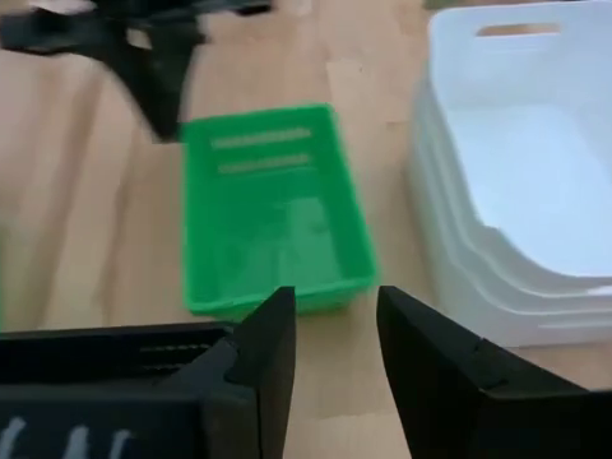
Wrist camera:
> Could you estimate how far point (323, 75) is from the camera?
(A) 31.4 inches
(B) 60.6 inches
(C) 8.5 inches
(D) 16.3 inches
D
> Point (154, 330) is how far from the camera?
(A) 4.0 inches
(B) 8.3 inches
B
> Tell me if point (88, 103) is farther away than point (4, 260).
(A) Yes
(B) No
A
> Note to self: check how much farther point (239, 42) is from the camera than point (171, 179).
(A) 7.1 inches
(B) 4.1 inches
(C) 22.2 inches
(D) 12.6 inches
B
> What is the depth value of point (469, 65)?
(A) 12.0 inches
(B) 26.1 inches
A
